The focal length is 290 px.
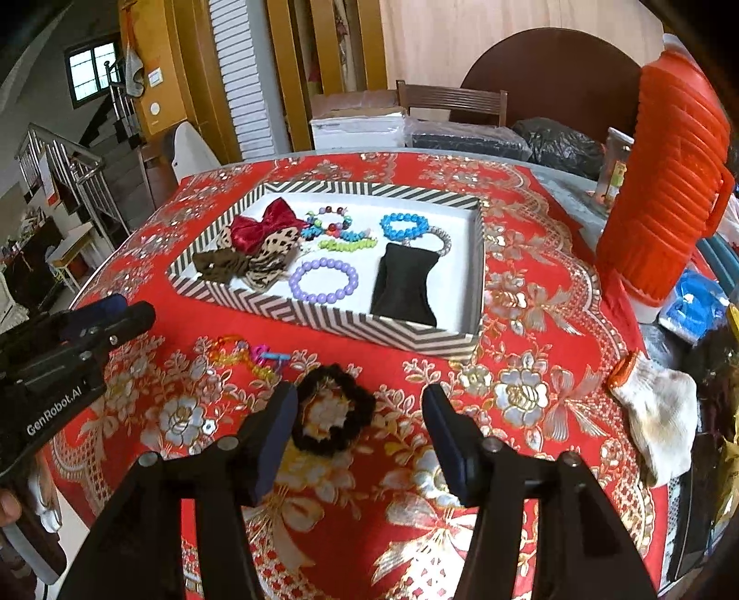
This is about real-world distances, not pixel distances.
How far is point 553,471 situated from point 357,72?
1317mm

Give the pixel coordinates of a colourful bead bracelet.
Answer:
(246,352)

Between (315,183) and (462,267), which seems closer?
(462,267)

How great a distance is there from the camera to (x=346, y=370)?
0.715 feet

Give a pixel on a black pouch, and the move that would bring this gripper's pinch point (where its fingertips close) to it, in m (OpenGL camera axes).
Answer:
[406,285], offset (0.038, 0.060, -0.092)

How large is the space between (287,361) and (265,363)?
0.066 ft

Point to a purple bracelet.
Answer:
(323, 279)

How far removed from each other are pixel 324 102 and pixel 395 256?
0.999 meters

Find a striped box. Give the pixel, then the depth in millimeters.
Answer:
(323, 318), 224 millimeters

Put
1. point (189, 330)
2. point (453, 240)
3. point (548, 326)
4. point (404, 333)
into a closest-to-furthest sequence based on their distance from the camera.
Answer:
1. point (404, 333)
2. point (548, 326)
3. point (189, 330)
4. point (453, 240)

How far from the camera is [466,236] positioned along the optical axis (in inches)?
12.51

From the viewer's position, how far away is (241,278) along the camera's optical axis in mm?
300

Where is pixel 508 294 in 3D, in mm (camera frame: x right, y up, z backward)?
(152, 21, -254)

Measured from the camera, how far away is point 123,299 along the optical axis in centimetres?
14.9

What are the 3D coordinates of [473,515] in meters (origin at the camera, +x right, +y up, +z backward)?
(0.074, -0.127, -0.135)

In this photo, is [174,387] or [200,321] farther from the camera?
[200,321]

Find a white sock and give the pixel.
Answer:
(660, 415)

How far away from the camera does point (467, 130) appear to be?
0.623 m

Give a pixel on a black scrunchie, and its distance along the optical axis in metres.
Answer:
(332, 410), 0.196 metres

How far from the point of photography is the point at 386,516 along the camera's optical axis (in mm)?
143

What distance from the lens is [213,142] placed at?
1001 mm

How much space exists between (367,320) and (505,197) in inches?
14.30

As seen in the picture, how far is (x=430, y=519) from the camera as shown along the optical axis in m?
0.138
